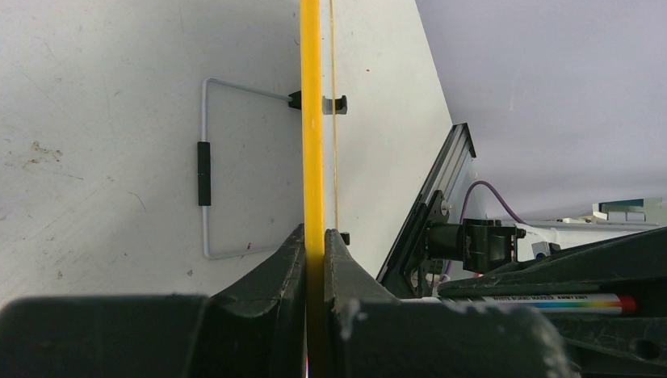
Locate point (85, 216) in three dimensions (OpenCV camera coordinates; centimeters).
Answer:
(-16.0, 1.8, 22.2)

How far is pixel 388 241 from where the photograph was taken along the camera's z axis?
0.52 m

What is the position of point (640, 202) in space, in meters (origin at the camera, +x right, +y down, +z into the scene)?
(0.630, 0.027, 0.712)

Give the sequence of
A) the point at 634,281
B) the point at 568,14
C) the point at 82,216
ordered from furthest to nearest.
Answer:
the point at 568,14, the point at 82,216, the point at 634,281

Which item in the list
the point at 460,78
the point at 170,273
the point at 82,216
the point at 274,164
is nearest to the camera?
the point at 82,216

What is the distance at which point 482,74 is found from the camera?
67.9cm

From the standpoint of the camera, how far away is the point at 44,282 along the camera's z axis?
20.5cm

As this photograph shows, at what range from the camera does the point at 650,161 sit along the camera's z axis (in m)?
0.65

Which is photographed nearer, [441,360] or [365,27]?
[441,360]

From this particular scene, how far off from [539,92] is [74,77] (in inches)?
27.92

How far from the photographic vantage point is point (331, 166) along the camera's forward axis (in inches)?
16.47

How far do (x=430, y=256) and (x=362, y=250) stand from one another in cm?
17.8

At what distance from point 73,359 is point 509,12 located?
716 mm

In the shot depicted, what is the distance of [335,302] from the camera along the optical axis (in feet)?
0.24

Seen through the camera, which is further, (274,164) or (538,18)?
(538,18)

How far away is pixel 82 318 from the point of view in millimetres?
32

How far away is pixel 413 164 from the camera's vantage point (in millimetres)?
590

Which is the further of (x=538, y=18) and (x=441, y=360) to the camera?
(x=538, y=18)

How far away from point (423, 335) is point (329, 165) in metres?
0.39

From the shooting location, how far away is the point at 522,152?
2.469 feet

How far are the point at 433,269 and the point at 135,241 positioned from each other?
1.613ft

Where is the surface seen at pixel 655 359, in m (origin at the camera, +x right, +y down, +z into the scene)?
(0.131, 0.070, 0.141)

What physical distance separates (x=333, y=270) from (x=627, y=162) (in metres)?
0.81
